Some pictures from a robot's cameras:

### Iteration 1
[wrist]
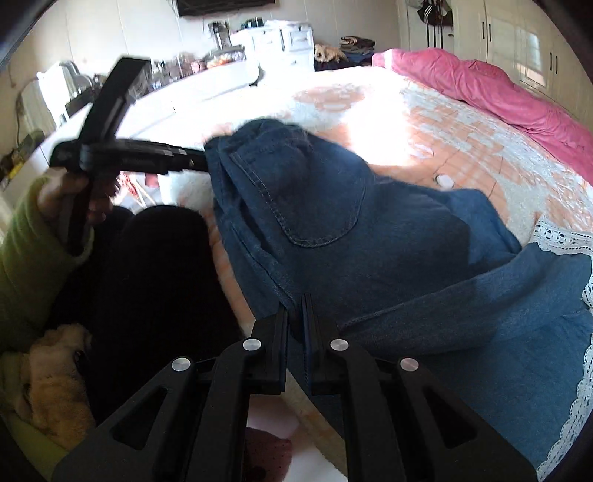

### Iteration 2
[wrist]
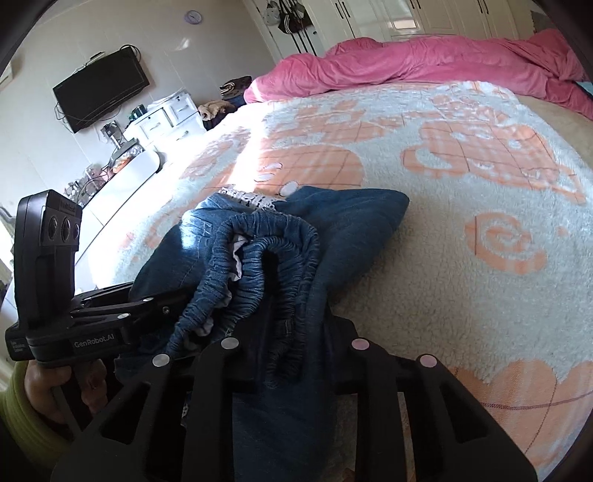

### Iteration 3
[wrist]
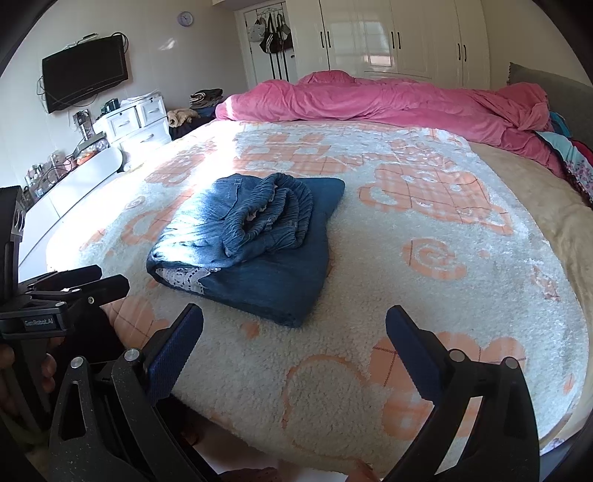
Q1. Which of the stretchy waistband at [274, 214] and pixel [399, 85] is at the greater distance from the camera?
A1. pixel [399, 85]

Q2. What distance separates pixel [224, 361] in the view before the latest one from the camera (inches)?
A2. approximately 2.6 inches

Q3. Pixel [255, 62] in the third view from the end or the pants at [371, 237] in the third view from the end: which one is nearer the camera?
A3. the pants at [371, 237] in the third view from the end

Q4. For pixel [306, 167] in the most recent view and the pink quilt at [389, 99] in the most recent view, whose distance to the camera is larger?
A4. the pink quilt at [389, 99] in the most recent view

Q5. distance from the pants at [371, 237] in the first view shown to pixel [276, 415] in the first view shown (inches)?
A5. approximately 5.1 inches

